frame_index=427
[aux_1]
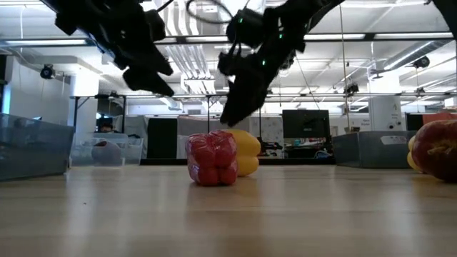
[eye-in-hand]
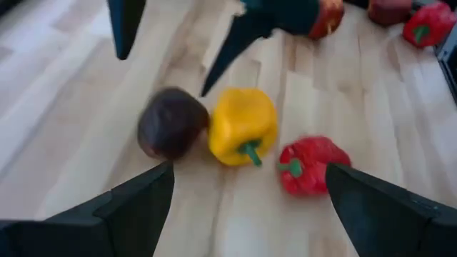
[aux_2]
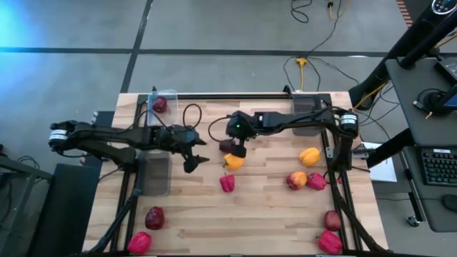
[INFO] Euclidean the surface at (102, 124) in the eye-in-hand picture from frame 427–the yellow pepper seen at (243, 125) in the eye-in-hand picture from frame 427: 0.166 m.
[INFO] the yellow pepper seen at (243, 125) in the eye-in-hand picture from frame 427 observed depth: 0.220 m.
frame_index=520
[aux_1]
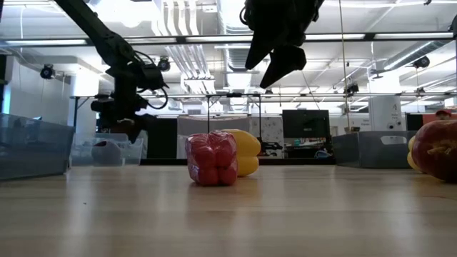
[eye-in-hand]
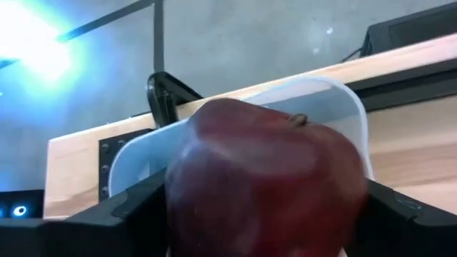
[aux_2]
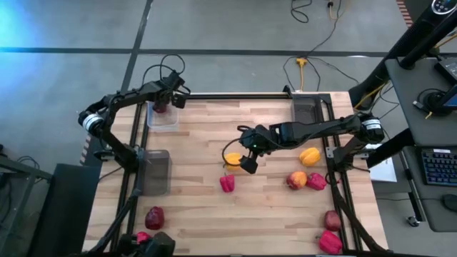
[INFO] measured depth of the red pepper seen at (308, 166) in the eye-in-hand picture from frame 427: 0.232 m.
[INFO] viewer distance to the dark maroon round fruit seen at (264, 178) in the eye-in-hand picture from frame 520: 0.063 m.
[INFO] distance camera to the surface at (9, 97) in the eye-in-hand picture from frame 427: 0.259 m.
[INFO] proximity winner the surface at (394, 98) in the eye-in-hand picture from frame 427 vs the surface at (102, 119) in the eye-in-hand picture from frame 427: The surface at (102, 119) in the eye-in-hand picture from frame 427.
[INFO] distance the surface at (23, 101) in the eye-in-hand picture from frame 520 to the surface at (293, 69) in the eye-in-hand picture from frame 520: 2.245 m.
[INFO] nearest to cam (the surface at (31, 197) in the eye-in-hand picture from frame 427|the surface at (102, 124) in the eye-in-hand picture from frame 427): The surface at (31, 197) in the eye-in-hand picture from frame 427.
